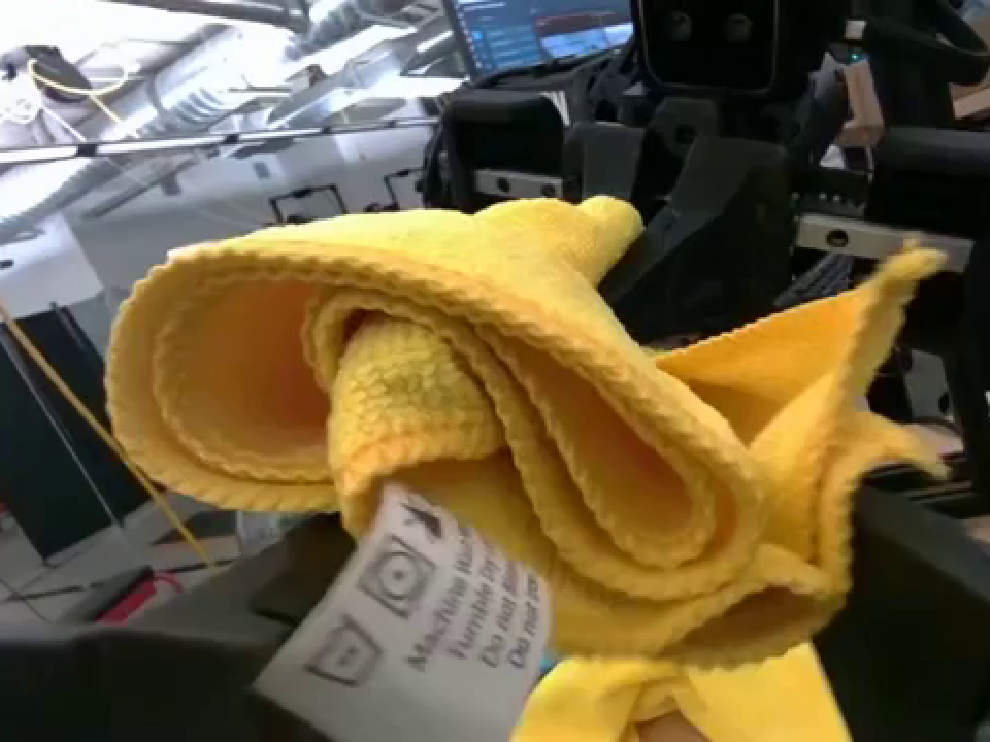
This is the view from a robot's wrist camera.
1. Based on this camera view, which vertical direction (up or down) moves the gripper toward the yellow cloth @ 349,351?
up
2. Quick one: in the image, is the white care label down or up from the yellow cloth @ 349,351?
down
3. to avoid bumping into the white care label, should the gripper go left or right?
right
4. Should the gripper translate right or left in the image frame to decrease separation from the yellow cloth @ 349,351?
left
